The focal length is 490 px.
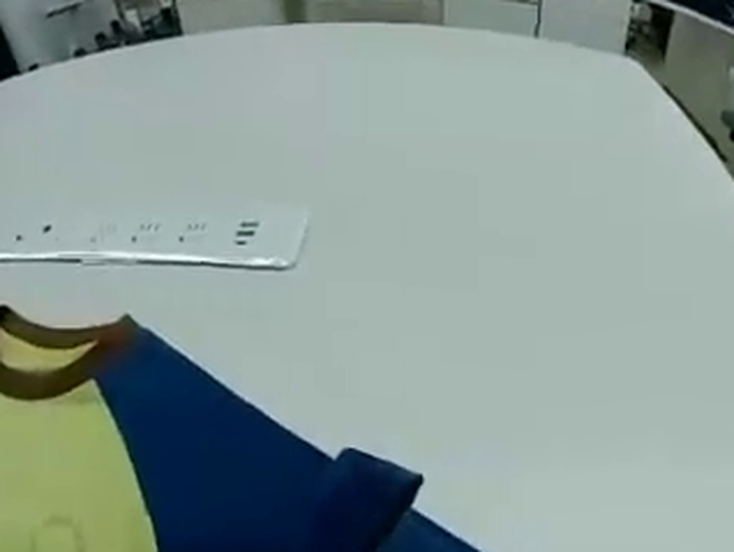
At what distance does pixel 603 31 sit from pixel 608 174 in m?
1.876

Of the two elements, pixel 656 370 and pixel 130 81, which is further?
pixel 130 81

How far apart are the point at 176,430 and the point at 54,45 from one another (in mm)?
2708

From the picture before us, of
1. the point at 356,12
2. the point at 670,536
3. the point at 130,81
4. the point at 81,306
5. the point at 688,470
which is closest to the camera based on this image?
the point at 670,536

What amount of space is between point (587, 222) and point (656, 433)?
7.01 inches

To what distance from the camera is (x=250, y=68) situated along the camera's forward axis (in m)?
0.589

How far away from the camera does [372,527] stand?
11.0cm

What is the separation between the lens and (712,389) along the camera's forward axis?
0.243m

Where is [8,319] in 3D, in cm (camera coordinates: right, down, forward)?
(-25.9, 2.2, 28.3)

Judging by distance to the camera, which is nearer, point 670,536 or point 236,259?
point 670,536

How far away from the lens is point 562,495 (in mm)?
206

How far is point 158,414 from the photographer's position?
23.1 cm

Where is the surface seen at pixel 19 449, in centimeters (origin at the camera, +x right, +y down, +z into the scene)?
(-19.6, 9.2, 21.1)

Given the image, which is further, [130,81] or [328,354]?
[130,81]

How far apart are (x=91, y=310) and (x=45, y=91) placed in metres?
0.614

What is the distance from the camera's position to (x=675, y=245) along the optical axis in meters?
0.337

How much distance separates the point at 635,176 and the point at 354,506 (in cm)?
42.0

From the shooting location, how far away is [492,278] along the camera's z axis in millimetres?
310

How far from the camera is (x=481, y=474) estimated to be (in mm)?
217

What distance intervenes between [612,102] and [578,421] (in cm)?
45.9

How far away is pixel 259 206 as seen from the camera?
366mm

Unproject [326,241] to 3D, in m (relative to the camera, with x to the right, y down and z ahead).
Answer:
(-0.027, -0.024, 0.336)

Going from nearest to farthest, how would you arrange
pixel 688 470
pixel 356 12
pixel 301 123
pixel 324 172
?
1. pixel 688 470
2. pixel 324 172
3. pixel 301 123
4. pixel 356 12
